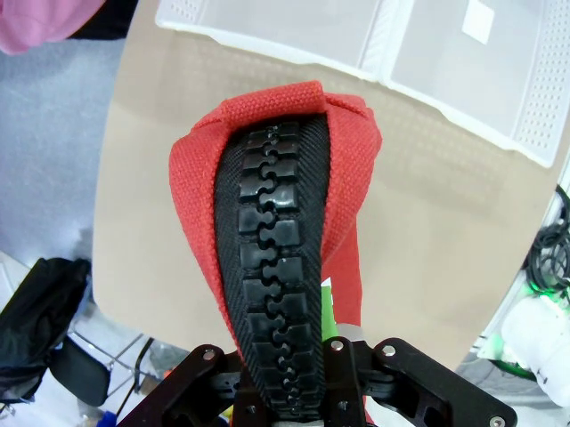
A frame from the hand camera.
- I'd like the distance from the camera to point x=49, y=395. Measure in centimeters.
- Looks like 217.3 centimeters.
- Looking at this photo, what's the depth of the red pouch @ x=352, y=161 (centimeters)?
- Roughly 7.9 centimeters from the viewpoint.
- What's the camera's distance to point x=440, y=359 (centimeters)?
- Roughly 44.2 centimeters.
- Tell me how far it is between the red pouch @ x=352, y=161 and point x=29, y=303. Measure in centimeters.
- Straight line: 160.3 centimeters.
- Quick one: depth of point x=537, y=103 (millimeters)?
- It's roughly 285 millimeters from the lens.
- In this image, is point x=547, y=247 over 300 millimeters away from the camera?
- yes
